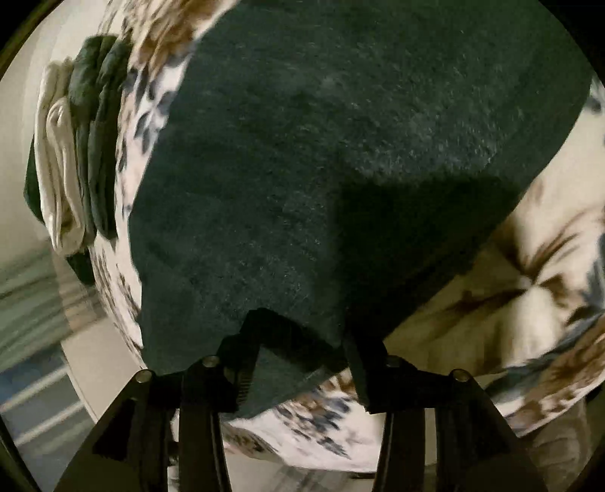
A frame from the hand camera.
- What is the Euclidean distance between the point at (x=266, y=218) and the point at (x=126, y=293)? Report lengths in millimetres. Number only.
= 375
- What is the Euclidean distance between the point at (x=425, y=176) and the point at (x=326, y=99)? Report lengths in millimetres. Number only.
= 43
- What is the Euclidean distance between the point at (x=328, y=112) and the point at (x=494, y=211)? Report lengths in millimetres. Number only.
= 67
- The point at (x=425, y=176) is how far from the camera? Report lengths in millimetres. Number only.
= 63
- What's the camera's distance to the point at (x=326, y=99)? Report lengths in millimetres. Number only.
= 68
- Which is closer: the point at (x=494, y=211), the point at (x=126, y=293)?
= point at (x=494, y=211)
